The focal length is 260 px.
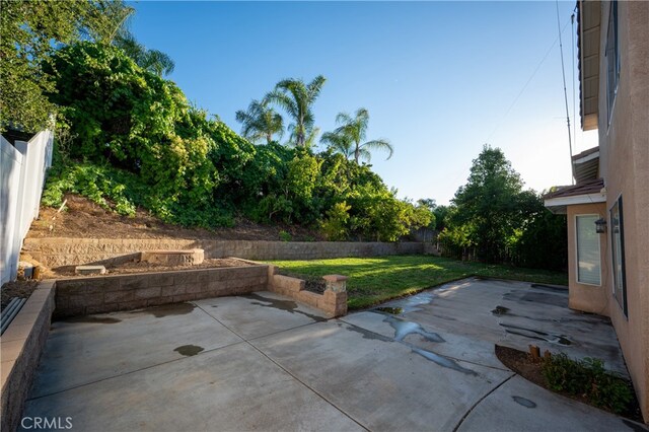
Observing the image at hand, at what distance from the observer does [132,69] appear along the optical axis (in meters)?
10.3

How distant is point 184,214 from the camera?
35.9ft

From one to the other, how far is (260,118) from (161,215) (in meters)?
12.1

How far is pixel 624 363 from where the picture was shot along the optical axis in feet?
12.0

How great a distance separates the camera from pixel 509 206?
13852 millimetres

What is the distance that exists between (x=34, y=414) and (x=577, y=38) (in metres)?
12.5

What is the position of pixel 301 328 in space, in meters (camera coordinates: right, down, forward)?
(-0.40, 1.96, 4.54)

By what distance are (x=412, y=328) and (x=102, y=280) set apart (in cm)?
577

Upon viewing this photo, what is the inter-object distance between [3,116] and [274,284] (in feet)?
19.8

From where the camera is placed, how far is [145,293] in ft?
17.3

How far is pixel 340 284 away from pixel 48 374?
13.4ft

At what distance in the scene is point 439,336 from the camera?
4.39 metres

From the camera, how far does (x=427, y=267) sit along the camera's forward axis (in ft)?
42.1

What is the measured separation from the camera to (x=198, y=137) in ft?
39.0

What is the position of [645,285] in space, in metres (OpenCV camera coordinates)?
(3.11, 0.67, 2.52)

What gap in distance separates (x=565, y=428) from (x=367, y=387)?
1.77m

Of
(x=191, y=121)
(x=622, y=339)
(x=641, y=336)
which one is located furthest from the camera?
(x=191, y=121)

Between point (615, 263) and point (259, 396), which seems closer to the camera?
point (259, 396)

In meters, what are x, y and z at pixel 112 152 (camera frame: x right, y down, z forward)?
(-8.35, -2.49, 10.21)

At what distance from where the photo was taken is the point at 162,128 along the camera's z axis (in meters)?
10.5

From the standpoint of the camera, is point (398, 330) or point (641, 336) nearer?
point (641, 336)

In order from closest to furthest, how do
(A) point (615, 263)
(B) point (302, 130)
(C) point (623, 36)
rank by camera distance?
(C) point (623, 36) < (A) point (615, 263) < (B) point (302, 130)

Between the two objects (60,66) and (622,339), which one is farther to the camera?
(60,66)
